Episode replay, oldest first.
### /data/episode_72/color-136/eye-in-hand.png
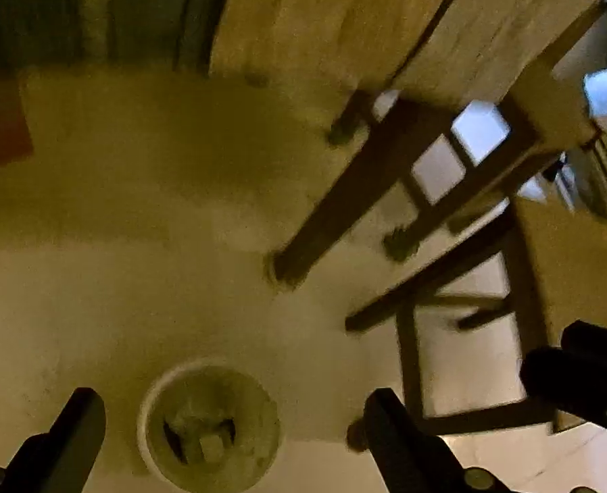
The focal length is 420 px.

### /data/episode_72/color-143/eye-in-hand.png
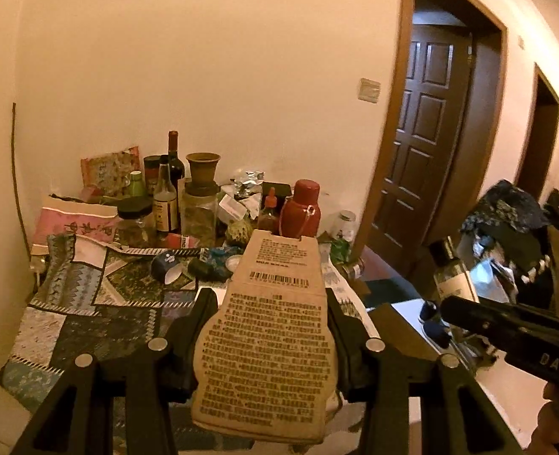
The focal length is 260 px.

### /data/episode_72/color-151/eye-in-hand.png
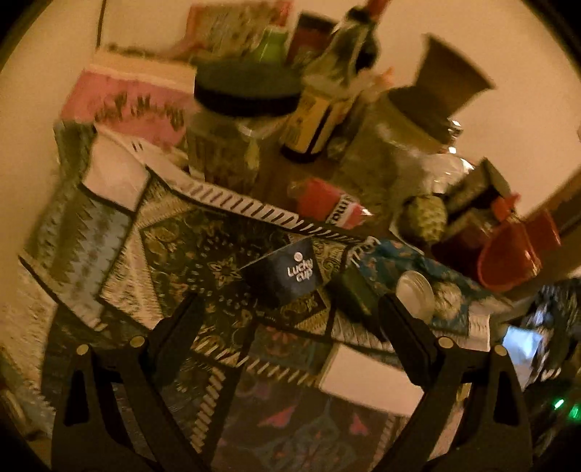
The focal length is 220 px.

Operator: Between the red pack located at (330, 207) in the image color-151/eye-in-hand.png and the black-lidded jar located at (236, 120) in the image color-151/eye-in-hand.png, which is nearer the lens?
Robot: The black-lidded jar.
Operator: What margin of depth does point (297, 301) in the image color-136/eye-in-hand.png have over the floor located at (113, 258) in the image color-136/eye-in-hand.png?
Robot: Approximately 4.4 in.
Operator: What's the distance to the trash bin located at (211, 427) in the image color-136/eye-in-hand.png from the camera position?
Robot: Approximately 21.5 in.
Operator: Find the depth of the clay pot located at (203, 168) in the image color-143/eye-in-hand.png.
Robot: Approximately 22.7 in.
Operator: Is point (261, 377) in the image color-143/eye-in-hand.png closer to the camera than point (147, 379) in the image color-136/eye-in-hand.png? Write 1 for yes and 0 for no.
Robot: 1
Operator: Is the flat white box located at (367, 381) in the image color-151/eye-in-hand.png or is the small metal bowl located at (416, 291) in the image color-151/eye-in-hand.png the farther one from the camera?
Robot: The small metal bowl.
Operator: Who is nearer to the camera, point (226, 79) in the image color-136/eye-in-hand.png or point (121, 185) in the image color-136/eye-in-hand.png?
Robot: Point (121, 185) in the image color-136/eye-in-hand.png.
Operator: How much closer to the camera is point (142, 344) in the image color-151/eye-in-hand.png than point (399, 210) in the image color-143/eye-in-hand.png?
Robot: 68.3 in.
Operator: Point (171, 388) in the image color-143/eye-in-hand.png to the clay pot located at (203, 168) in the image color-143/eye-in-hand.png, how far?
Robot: Approximately 22.2 in.
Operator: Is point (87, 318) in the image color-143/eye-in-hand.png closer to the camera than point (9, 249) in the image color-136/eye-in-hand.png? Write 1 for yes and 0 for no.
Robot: 1
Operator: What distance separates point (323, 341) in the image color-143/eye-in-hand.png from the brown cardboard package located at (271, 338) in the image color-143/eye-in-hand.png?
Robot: Approximately 0.7 in.
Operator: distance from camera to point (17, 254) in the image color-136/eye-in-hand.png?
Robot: Approximately 21.9 in.
